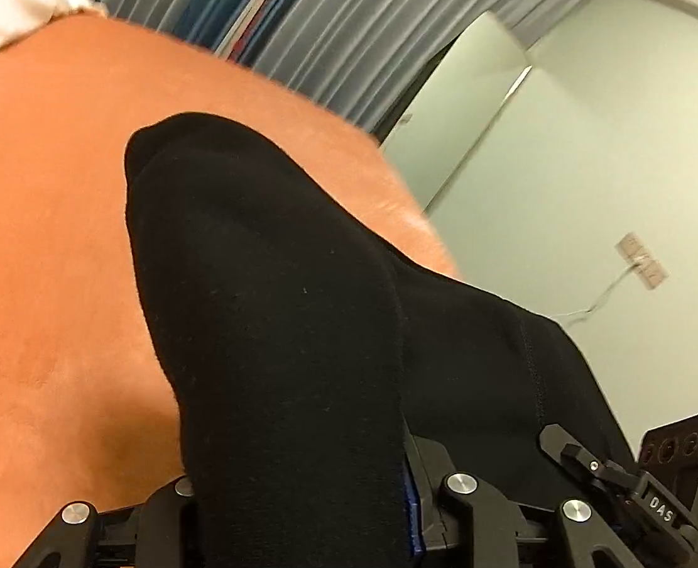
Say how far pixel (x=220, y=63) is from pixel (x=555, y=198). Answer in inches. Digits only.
58.6
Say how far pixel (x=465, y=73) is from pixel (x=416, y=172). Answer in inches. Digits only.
33.5
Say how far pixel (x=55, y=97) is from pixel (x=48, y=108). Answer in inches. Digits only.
1.9
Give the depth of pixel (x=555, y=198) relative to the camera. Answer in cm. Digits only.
159.1
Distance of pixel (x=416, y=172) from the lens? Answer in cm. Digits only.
252.3
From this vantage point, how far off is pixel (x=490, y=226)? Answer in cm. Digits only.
187.8
